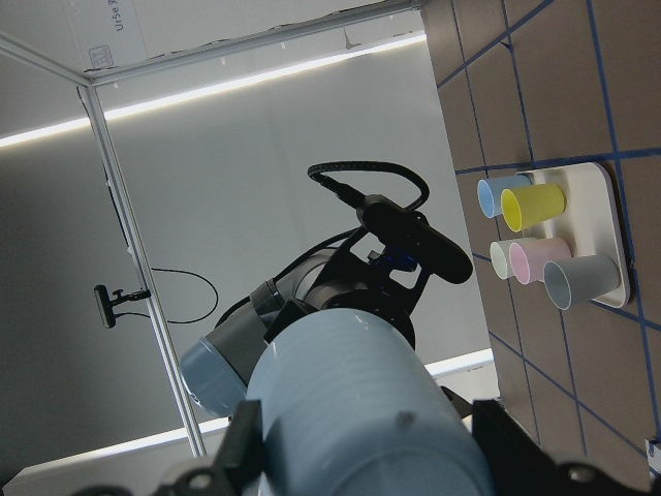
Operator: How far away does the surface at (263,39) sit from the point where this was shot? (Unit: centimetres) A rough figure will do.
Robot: 134 centimetres.
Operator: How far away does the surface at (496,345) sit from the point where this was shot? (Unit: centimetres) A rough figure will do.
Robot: 137 centimetres.
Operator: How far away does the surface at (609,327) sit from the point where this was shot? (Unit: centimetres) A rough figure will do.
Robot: 77 centimetres.
